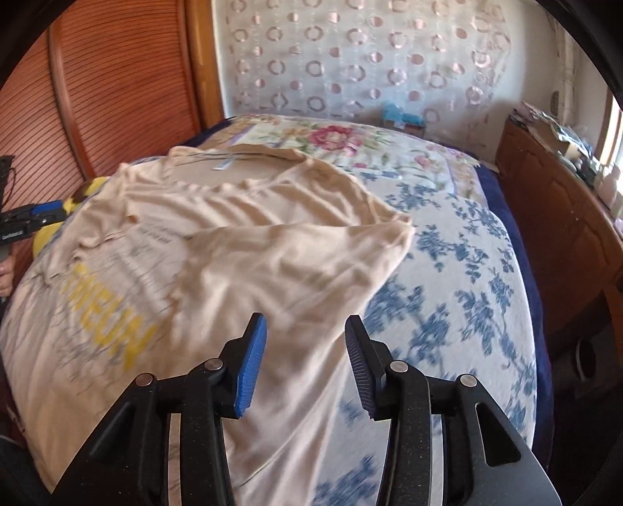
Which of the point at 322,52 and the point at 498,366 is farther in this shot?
the point at 322,52

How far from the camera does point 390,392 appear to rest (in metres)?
0.07

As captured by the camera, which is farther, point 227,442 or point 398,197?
point 398,197

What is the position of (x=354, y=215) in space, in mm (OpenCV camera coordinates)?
(47, -40, 222)

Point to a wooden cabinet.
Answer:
(561, 233)

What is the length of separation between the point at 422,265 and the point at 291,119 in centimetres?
127.2

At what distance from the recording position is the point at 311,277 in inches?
6.77

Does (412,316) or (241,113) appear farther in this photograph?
(241,113)

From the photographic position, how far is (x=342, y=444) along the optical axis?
0.346ft

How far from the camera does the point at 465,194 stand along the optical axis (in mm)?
732

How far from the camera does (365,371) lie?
0.08 metres

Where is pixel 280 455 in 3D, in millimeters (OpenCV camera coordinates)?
(-13, 105, 95)

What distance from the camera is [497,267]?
18.1cm

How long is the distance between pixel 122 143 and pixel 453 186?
4.369ft

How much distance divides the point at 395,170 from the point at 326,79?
1.25 meters

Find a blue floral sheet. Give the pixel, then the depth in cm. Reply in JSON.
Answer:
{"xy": [459, 280], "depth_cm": 17.5}

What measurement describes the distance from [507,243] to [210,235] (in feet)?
1.04

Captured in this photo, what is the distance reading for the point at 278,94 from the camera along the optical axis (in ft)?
5.48

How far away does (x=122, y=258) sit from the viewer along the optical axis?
0.20m
